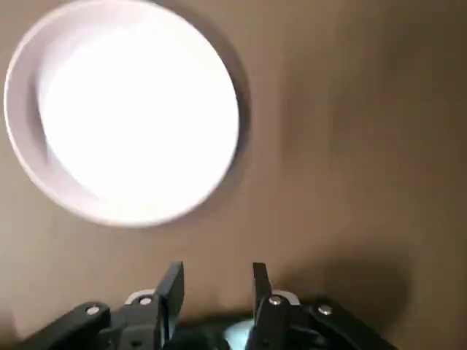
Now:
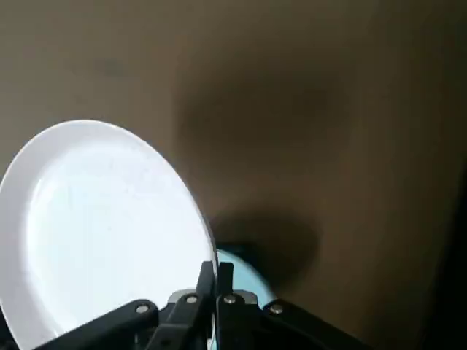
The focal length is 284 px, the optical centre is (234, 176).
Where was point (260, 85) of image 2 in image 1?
[339, 98]
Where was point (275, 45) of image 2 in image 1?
[357, 43]
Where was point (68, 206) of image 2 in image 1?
out of view
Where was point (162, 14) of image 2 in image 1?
[209, 14]
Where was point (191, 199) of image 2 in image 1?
moved
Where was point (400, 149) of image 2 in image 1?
out of view
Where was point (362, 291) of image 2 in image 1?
out of view
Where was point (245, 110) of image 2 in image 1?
[320, 132]
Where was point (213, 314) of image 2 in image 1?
on the gripper
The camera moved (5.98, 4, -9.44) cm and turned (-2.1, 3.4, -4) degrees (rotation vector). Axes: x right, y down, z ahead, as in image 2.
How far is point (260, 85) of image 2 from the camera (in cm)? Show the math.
Same point in image 1: (339, 98)
Lens distortion: small
With the camera's turn undone = (339, 98) rotated by (2.1, -3.4, 4) degrees = (327, 95)
Parallax in x = 327 - 260 = 67 px
Pixels from centre = 327 - 234 = 93 px
Depth = (focal length * move right - pixels from centre * move ahead) / parallax = (284 * 5.98 - 93 * (-9.44)) / 67 = (1698.32 - (-877.92)) / 67 = 2576.24 / 67 = 38.5 cm
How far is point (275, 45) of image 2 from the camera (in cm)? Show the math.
Same point in image 1: (357, 43)
Lens distortion: small
With the camera's turn undone = (357, 43) rotated by (2.1, -3.4, 4) degrees = (349, 42)
Parallax in x = 349 - 275 = 74 px
Pixels from centre = 349 - 234 = 115 px
Depth = (focal length * move right - pixels from centre * move ahead) / parallax = (284 * 5.98 - 115 * (-9.44)) / 74 = (1698.32 - (-1085.6)) / 74 = 2783.92 / 74 = 37.6 cm
